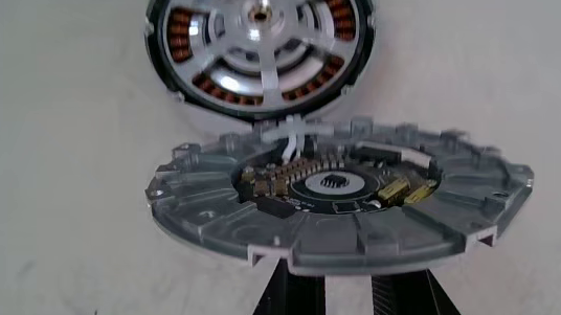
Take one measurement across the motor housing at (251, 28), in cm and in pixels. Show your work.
Physical span ≈ 9.2 cm
Edge pixels: (146, 23), (373, 34)
Apparent span = √((373 − 146)² + (34 − 23)²) = 227 px
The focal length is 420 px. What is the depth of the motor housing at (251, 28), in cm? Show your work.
Distance = focal length × physical span / apparent span = 420 × 9.2 / 227 = 17.0 cm
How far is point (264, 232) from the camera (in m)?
0.073
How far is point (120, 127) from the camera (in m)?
0.182
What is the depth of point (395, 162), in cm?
11.7
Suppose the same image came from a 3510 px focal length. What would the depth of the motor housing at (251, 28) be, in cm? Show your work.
Distance = focal length × physical span / apparent span = 3510 × 9.2 / 227 = 142.3 cm
